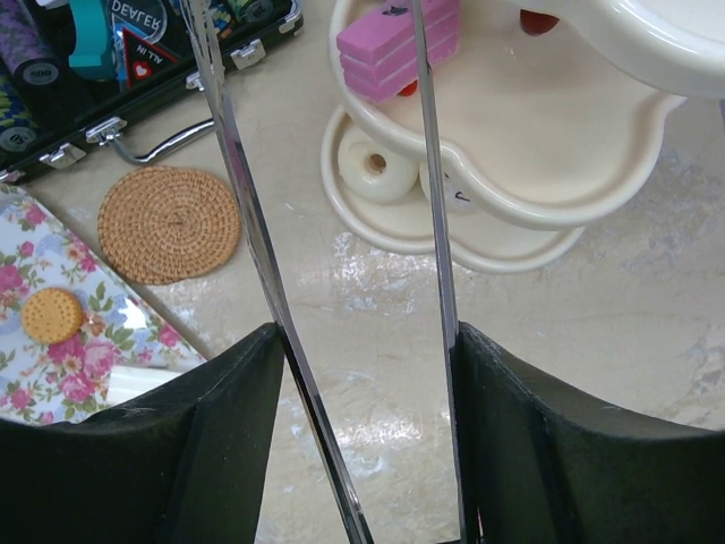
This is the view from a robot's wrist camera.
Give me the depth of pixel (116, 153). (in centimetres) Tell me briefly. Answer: Somewhere near 40.0 cm.
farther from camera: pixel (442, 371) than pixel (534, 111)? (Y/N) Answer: Y
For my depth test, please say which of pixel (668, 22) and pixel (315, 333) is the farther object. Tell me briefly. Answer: Pixel (315, 333) is deeper.
